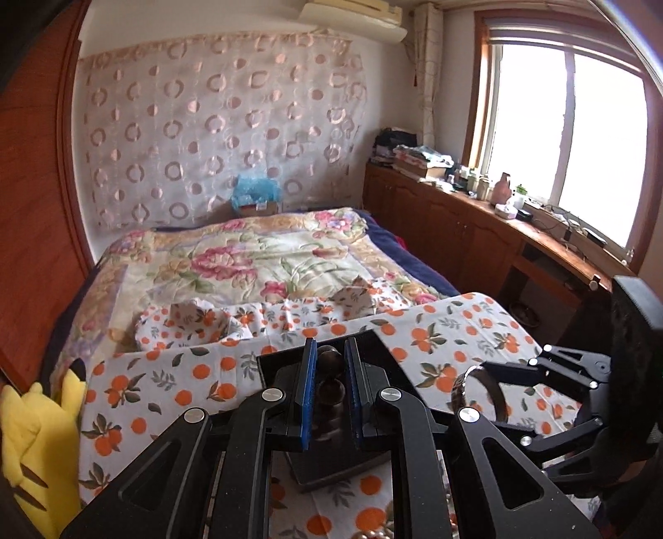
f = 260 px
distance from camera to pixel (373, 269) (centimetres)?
101.5 cm from the camera.
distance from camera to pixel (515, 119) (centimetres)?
120.0 cm from the camera.
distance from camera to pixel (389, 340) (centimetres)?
33.1 cm from the camera.
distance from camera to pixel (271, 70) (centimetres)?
133.3 cm from the camera.
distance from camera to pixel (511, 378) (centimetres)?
15.5 cm from the camera.
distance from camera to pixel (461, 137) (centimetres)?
154.9 cm from the camera.
